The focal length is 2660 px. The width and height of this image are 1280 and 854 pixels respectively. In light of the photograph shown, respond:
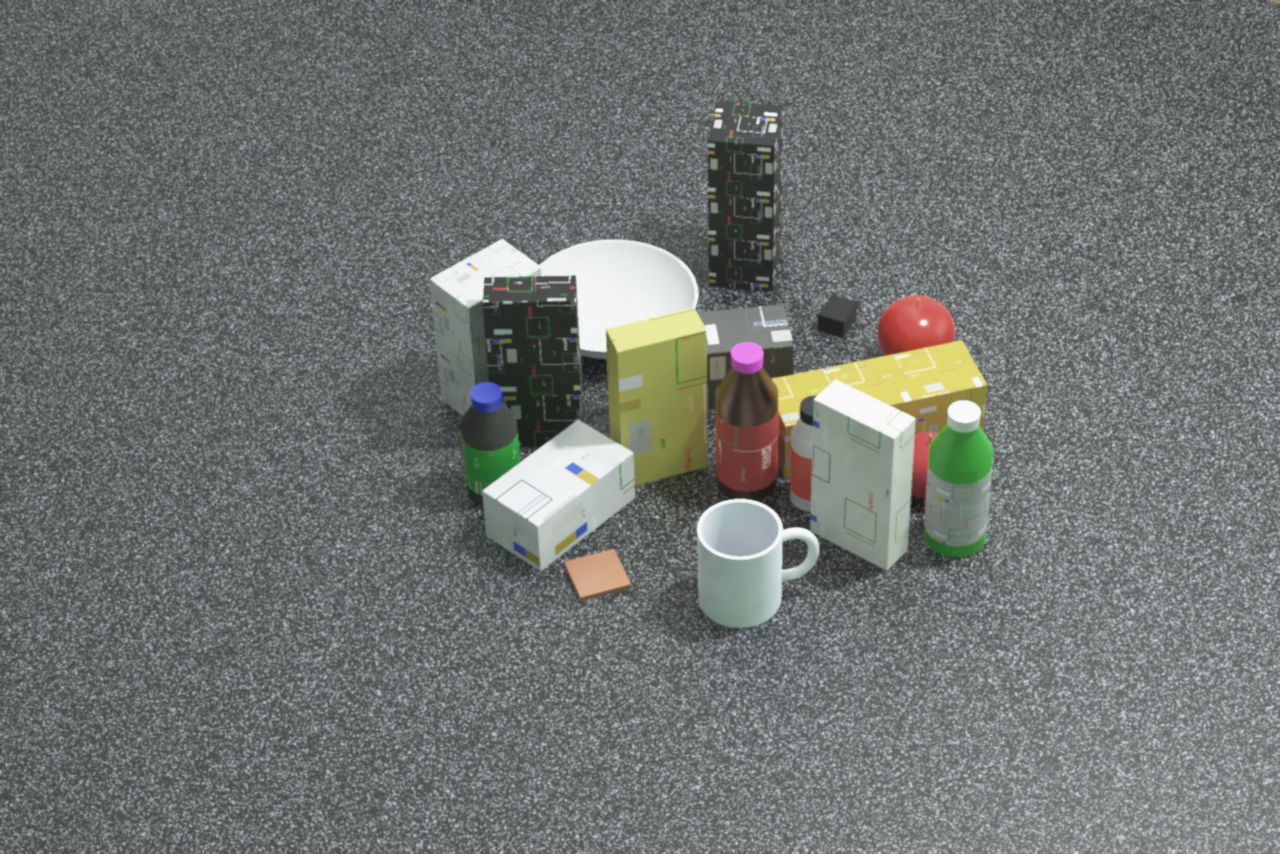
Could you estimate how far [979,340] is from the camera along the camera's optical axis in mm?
2812

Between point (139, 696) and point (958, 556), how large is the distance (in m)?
0.790

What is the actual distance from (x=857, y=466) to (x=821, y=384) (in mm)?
176

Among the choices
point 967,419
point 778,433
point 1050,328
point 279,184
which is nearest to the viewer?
point 967,419

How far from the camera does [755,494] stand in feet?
8.642

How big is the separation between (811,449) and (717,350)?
7.04 inches

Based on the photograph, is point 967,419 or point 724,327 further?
point 724,327

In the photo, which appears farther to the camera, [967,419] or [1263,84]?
[1263,84]

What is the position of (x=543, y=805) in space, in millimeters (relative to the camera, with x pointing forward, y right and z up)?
(2362, -86, -336)

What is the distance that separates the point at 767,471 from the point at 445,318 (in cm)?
35.8

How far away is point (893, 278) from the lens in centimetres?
289.1

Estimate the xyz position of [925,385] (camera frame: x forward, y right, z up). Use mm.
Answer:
(2654, 285, 41)

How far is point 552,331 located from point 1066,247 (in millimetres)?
649

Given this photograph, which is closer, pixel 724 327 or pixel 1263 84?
pixel 724 327

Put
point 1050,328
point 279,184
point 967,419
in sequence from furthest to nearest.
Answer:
point 279,184
point 1050,328
point 967,419

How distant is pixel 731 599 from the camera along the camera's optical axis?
249.1cm

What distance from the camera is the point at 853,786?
2.370 meters

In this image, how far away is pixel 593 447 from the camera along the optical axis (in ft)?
8.571

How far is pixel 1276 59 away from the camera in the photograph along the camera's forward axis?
10.416 feet

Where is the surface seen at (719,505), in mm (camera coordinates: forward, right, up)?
(2506, 75, -74)

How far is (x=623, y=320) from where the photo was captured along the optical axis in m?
2.844

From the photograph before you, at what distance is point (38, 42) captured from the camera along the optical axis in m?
3.266

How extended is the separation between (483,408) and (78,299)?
578mm
